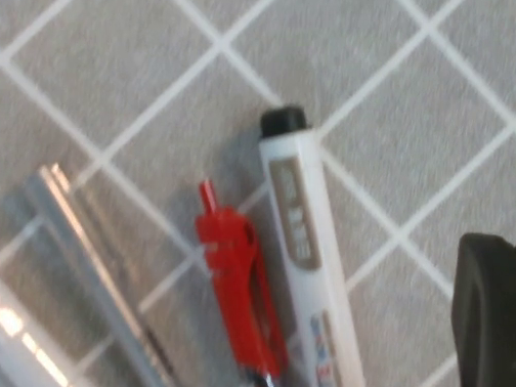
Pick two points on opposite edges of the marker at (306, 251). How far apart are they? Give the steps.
Physical size ≈ 1.5 cm
Edges: (283, 256), (337, 245)
Apparent size = sqrt((337 - 283)^2 + (256 - 245)^2) = 55 px
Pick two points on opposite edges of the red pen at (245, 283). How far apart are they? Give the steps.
Physical size ≈ 1.5 cm
Edges: (215, 293), (265, 278)
Apparent size = sqrt((265 - 215)^2 + (293 - 278)^2) = 52 px
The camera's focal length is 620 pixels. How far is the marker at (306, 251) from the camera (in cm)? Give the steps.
Depth = focal length * physical size / apparent size = 620 * 1.5 / 55 = 16.9 cm
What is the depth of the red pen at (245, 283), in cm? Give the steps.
Depth = focal length * physical size / apparent size = 620 * 1.5 / 52 = 17.9 cm
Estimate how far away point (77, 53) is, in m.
0.180
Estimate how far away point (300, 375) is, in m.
0.187
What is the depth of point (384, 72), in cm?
18.4
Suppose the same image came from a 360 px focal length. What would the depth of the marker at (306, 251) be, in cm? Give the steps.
Depth = focal length * physical size / apparent size = 360 * 1.5 / 55 = 9.8 cm
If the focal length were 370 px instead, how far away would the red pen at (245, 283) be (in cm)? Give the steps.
Depth = focal length * physical size / apparent size = 370 * 1.5 / 52 = 10.7 cm
